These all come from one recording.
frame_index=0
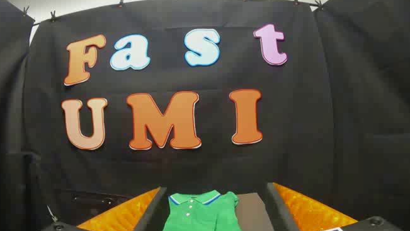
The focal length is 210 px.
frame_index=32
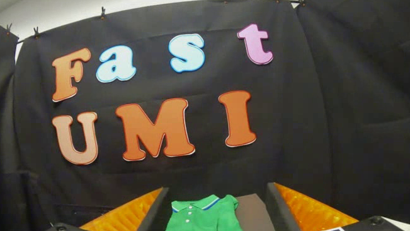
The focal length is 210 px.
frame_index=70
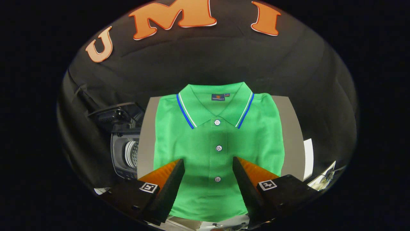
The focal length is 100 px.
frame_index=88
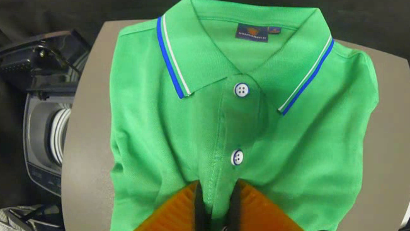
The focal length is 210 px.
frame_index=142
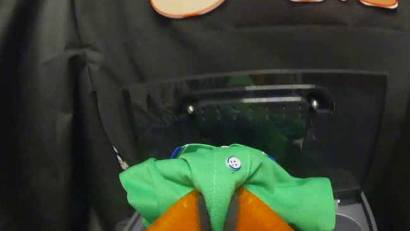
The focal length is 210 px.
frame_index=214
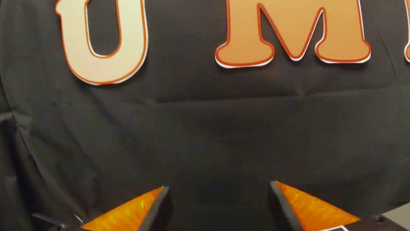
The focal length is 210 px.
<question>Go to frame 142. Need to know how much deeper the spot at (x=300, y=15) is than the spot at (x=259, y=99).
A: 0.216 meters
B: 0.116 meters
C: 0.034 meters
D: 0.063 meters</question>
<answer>A</answer>
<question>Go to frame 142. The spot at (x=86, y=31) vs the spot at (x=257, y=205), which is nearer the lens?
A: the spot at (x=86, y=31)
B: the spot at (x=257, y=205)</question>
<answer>B</answer>
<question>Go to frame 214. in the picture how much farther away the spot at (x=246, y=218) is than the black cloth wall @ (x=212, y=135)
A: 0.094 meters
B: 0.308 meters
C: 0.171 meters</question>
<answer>A</answer>
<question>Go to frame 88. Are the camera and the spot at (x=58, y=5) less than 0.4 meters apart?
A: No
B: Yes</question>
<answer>A</answer>
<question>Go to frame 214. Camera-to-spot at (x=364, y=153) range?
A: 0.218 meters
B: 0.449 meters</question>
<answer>B</answer>
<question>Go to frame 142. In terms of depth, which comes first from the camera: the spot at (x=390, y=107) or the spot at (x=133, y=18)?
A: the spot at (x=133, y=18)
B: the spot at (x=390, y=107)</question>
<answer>B</answer>
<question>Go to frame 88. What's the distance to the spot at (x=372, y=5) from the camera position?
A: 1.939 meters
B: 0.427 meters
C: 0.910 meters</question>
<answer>B</answer>
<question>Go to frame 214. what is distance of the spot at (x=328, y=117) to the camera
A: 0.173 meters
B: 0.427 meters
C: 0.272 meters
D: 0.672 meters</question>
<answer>B</answer>
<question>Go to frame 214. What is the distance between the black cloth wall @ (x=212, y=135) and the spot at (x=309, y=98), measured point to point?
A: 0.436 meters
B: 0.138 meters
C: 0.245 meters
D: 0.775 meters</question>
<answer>C</answer>
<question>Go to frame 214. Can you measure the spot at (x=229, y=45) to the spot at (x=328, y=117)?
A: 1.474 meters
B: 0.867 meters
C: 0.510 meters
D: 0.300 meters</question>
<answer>D</answer>
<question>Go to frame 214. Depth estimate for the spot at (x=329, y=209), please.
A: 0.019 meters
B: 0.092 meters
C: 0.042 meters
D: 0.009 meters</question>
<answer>B</answer>
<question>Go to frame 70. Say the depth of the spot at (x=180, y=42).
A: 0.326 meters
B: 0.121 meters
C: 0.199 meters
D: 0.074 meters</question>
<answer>A</answer>
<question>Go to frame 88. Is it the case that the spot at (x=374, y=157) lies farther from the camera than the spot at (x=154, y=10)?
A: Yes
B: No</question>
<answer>B</answer>
